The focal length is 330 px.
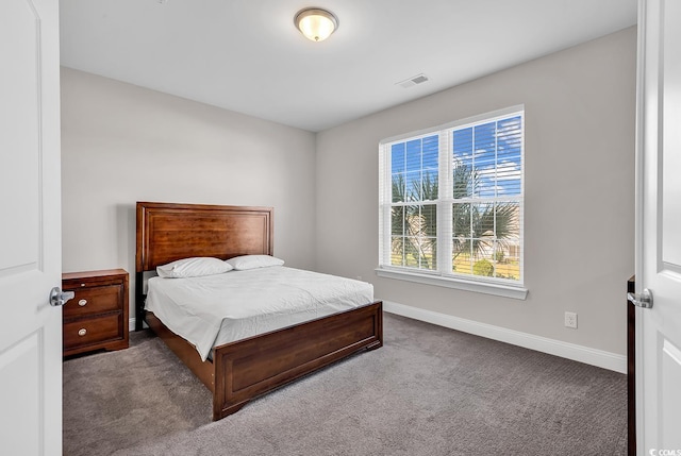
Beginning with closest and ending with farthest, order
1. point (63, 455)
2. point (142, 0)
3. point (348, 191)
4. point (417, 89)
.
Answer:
1. point (63, 455)
2. point (142, 0)
3. point (417, 89)
4. point (348, 191)

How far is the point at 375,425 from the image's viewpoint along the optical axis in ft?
6.12

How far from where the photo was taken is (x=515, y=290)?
9.93 feet

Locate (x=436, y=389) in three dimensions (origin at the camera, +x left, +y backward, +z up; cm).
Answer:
(-67, -227, -112)

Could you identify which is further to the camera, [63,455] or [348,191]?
[348,191]

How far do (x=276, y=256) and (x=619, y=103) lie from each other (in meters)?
4.06

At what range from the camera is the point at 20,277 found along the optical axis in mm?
956

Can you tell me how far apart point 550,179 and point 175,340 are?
3.42 metres

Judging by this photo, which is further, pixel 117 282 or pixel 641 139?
pixel 117 282

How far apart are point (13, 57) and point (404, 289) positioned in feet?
12.2

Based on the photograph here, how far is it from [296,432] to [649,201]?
6.21ft

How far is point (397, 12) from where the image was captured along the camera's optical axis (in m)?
2.28

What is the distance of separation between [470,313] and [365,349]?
4.02 feet

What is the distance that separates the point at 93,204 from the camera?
3.25m

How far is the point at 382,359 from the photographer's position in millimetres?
2764

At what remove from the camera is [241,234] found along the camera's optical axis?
4.21 metres

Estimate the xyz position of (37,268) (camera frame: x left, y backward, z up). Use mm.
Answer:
(980, -1059, -131)

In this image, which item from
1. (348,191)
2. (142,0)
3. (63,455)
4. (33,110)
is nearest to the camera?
(33,110)

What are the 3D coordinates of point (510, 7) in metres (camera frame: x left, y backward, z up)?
(-1.15, -2.22, 1.50)

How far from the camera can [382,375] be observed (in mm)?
2479

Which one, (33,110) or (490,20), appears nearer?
(33,110)

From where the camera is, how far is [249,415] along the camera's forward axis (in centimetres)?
196

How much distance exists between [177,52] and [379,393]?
3188mm
